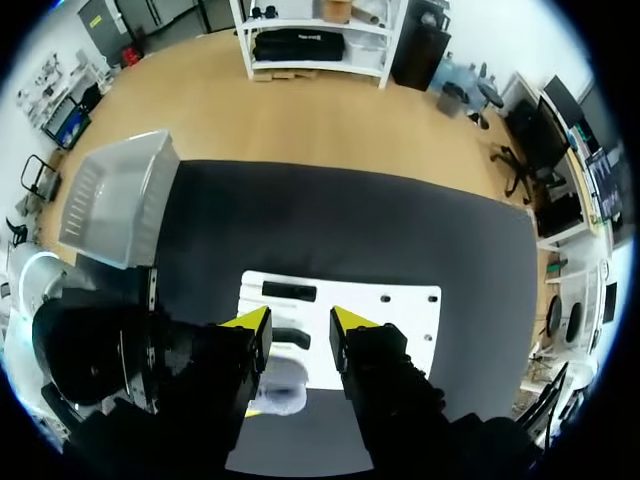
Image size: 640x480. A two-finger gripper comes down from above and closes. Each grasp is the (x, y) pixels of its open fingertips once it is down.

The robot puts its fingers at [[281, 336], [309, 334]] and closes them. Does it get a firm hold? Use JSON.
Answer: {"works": false, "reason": "slips"}

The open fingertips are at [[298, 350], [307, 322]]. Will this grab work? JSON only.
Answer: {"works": true}

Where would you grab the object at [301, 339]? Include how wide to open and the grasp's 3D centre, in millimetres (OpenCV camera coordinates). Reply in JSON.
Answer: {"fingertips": [[291, 349], [294, 320]], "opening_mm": 41, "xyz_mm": [-19, 131, 250]}

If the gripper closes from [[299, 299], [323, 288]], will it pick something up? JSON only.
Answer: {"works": false, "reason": "finger_hits_object"}

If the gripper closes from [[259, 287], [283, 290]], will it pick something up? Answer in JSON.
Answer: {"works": false, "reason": "finger_hits_object"}

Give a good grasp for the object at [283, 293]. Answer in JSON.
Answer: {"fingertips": [[288, 306], [291, 275]]}

